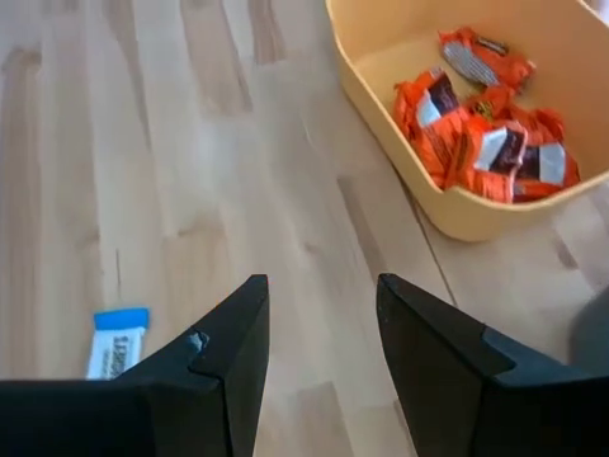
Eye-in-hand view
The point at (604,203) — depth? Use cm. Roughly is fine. 29 centimetres
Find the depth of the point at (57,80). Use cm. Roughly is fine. 36 centimetres
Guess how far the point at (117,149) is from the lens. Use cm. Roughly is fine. 33 centimetres
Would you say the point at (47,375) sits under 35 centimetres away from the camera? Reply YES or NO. YES
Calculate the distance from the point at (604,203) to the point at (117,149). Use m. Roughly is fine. 0.36 metres
